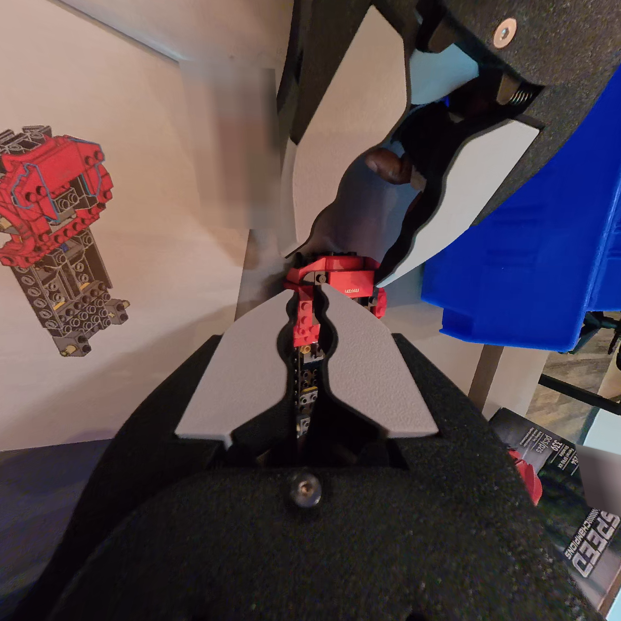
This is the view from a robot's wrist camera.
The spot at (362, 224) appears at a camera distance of 18 cm.
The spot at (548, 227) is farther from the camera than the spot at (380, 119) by 4 cm.
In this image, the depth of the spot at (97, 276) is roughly 12 cm.
